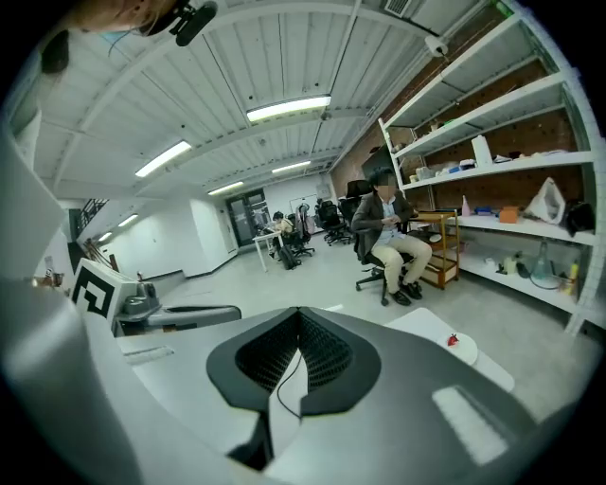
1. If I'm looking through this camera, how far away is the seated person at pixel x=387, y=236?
Approx. 117 cm
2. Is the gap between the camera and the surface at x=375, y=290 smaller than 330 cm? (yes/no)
Yes
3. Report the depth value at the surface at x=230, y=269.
Approx. 398 cm
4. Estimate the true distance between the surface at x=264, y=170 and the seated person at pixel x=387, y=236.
Approx. 425 cm
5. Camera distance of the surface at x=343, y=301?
Approx. 137 cm
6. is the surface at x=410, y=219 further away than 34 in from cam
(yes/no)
Yes
